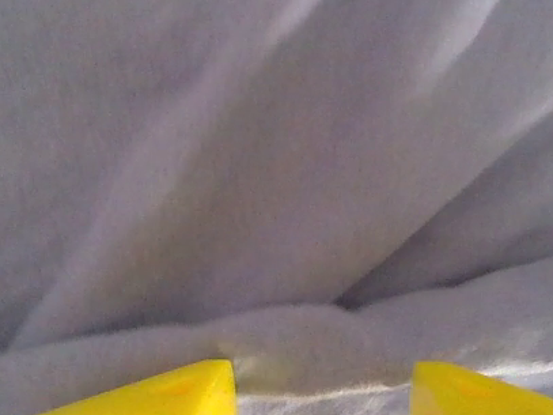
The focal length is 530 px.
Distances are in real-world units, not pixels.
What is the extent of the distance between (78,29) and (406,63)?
0.199 feet

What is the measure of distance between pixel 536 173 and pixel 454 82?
0.097 feet

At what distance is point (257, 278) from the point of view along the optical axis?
0.345 ft

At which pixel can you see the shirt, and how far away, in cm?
(295, 355), 10.0 cm

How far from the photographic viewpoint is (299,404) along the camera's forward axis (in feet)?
0.369

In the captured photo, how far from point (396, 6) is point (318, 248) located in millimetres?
50

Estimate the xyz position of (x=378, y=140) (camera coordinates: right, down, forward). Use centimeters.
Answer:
(2.1, -1.3, 10.7)

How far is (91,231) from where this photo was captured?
98 millimetres

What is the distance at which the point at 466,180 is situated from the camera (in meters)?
0.113

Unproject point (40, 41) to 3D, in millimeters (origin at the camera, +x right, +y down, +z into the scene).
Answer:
(-39, -27, 91)

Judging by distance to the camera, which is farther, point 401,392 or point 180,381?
point 401,392

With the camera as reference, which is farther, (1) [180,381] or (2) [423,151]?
(2) [423,151]

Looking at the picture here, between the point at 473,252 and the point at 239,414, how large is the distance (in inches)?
2.43

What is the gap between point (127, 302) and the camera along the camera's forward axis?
101 millimetres

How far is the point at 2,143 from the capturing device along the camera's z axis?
0.092 m

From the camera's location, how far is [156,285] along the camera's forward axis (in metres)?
0.101

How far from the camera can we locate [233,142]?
10.1 cm

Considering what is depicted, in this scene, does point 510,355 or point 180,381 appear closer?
point 180,381
